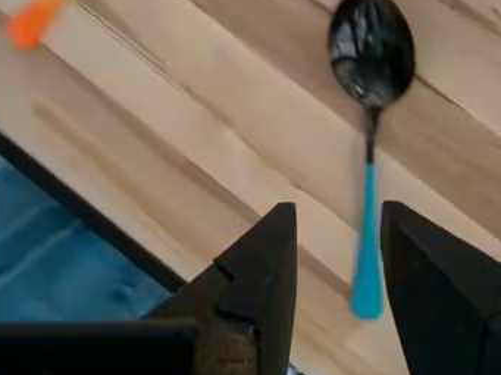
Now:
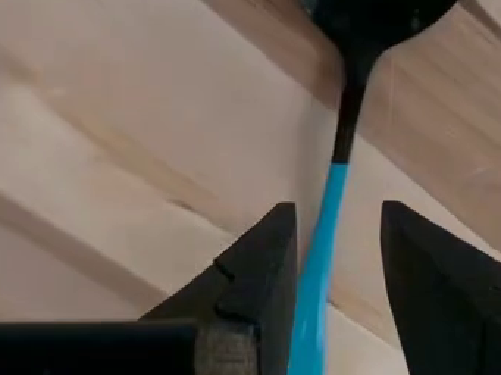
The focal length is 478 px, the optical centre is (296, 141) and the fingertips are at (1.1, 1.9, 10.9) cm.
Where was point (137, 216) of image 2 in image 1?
[277, 193]
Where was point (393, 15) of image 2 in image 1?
[384, 86]
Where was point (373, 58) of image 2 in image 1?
[380, 110]
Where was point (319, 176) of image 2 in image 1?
[361, 171]
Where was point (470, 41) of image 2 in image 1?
[430, 100]
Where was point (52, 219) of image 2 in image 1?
[237, 195]
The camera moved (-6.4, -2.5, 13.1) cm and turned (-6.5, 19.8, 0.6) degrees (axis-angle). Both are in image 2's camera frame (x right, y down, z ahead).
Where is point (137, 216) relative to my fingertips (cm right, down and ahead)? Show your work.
Match in image 1: (277, 193)
Lens distortion: small
Without the rotation = (277, 193) rotated by (6.5, -19.8, -0.6) degrees = (103, 141)
Parallax in y = 141 - 216 = -75 px
Pixels from centre = 141 - 141 = 0 px
Depth = (focal length × move down - pixels from centre × move ahead) / parallax = (478 × (-2.5) - 0 × 13.1) / (-75) = (-1195 - 0) / (-75) = -1195 / (-75) = 15.9 cm
Right of the camera = (x - centre x) × depth / focal length = (137 - 296) × 15.9 / 478 = -5.3 cm
Down from the camera = (y - centre y) × depth / focal length = (216 - 141) × 15.9 / 478 = 2.5 cm
From the fingertips = (right, down, depth) - fingertips = (-5.3, 2.5, 15.9) - (1.1, 1.9, 10.9) = (-6.4, 0.6, 5.0) cm
Would the fingertips close on that exact spot? no
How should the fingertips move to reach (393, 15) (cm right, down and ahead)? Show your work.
Match in image 1: (384, 86)
Lens distortion: small
Without the rotation = (384, 86) rotated by (6.5, -19.8, -0.6) degrees = (216, 30)
Parallax in x = 216 - 393 = -177 px
Pixels from centre = 216 - 296 = -80 px
Depth = (focal length × move right - pixels from centre × move ahead) / parallax = (478 × (-6.4) - (-80) × 13.1) / (-177) = (-3059.2 - (-1048)) / (-177) = -2011.2 / (-177) = 11.4 cm
Right of the camera = (x - centre x) × depth / focal length = (393 - 296) × 11.4 / 478 = 2.3 cm
Down from the camera = (y - centre y) × depth / focal length = (15 - 141) × 11.4 / 478 = -3.0 cm
From the fingertips = (right, down, depth) - fingertips = (2.3, -3.0, 11.4) - (1.1, 1.9, 10.9) = (1.2, -4.9, 0.5) cm
Would the fingertips close on that exact spot? no
